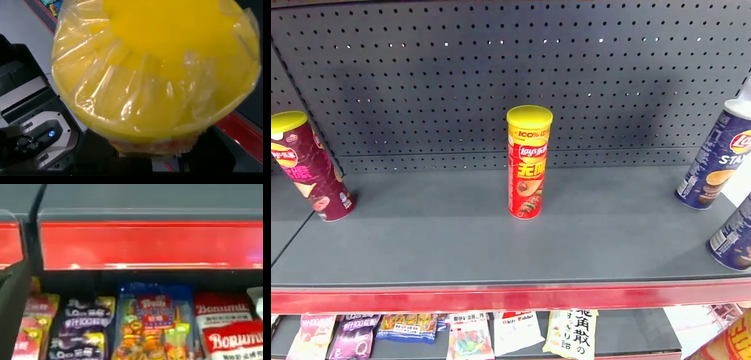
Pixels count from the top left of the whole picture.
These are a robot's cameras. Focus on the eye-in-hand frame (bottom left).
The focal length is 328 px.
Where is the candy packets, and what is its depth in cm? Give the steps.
Position in the image: (156, 343)
Edges: (115, 332), (194, 337)
Span in the image = √((194 - 115)² + (337 - 332)²) = 79 px
Physical span ≈ 15.2 cm
Depth = focal length × physical span / span in the image = 328 × 15.2 / 79 = 63.1 cm
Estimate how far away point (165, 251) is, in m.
0.276
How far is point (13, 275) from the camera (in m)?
0.112
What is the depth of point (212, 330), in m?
0.639
